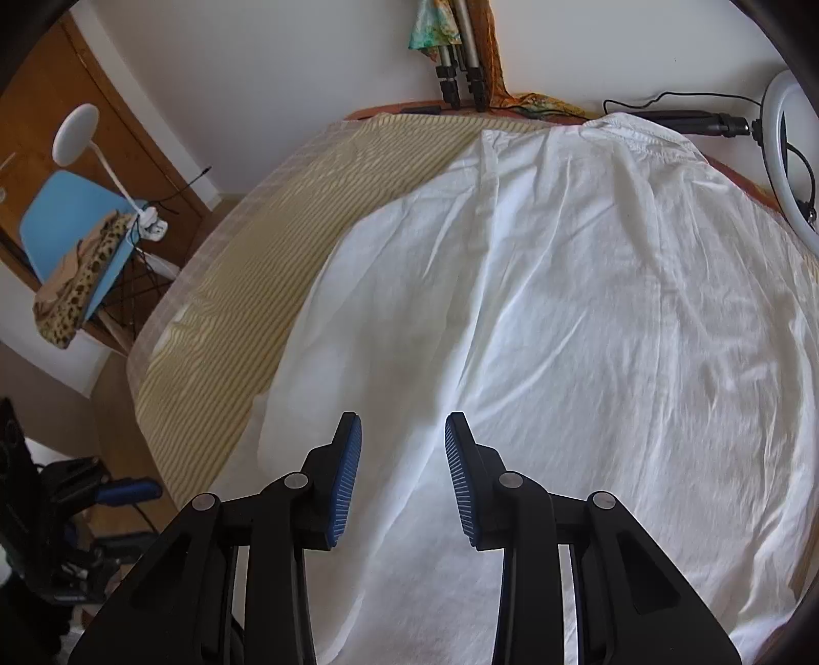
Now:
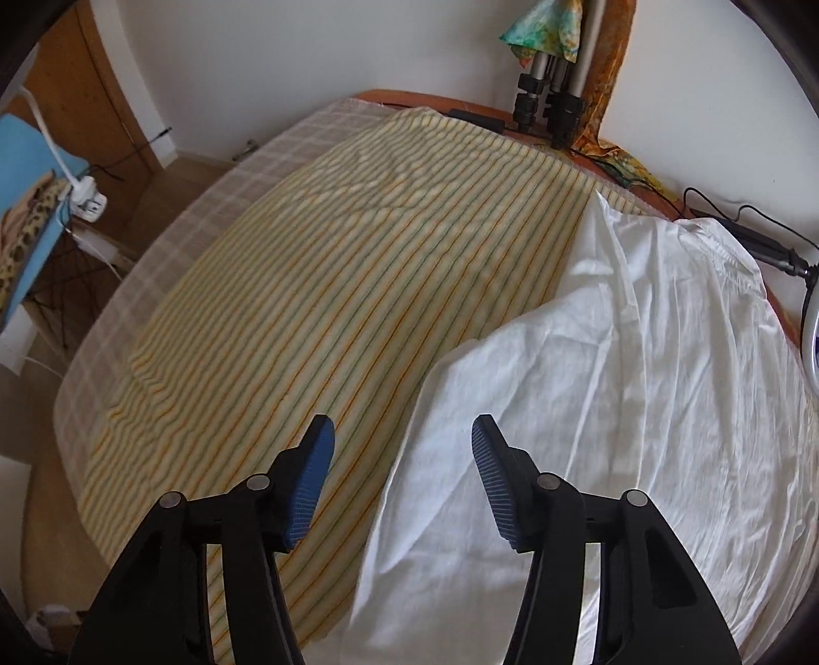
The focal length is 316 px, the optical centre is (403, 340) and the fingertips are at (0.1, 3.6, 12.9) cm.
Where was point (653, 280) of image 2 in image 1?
[540, 163]
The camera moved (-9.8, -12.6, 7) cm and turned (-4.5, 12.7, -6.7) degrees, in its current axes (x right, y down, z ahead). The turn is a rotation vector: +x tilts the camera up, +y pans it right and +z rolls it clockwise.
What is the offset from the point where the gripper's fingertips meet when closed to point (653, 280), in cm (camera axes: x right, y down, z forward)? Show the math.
Same point in image 1: (540, 163)
Lens distortion: too large to triangulate
Estimated depth: about 17.9 cm
Right of the camera: about 18.9 cm
Down from the camera: about -4.6 cm
Offset = (right, down, depth) - fingertips = (18.9, -4.6, 17.9) - (0.1, 3.6, 12.9) = (18.8, -8.2, 5.0) cm
If I closed now, would that point be between the fingertips? no
